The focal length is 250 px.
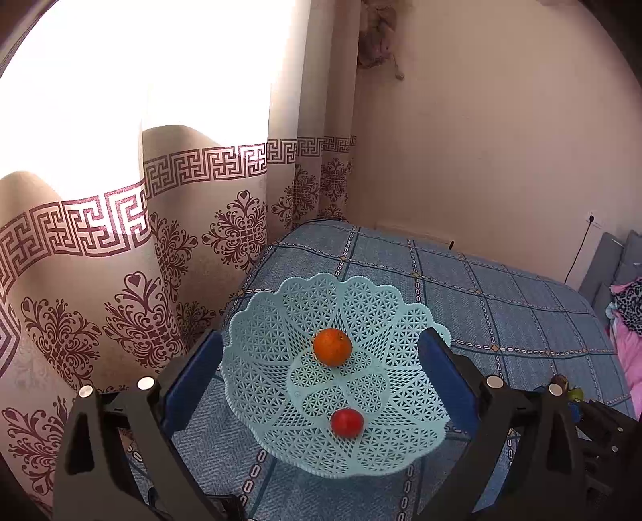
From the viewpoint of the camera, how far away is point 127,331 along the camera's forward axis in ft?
0.59

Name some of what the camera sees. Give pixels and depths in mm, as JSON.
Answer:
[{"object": "patterned curtain", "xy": [120, 241], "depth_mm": 145}, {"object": "pale blue lattice basket", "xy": [281, 321], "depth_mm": 259}, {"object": "red tomato", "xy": [346, 422], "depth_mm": 174}]

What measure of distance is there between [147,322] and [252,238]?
0.24 metres

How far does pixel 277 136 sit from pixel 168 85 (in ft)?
0.80

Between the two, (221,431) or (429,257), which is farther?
(429,257)

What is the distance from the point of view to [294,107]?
0.42 metres

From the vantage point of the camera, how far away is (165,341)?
0.21 m

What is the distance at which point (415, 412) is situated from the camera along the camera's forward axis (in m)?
0.18

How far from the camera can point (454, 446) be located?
164 millimetres

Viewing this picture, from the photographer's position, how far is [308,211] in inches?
25.70

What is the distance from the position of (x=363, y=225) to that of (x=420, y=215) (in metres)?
0.30

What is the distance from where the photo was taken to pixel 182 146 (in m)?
0.28

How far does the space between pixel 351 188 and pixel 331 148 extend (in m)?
0.47

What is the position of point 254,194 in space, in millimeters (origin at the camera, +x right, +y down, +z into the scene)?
(-100, -107, 367)

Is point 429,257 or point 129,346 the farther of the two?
point 429,257

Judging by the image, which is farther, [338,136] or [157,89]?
[338,136]

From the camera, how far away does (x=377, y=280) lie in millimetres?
371

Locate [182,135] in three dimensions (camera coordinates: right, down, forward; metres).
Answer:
(-0.187, -0.176, 0.269)
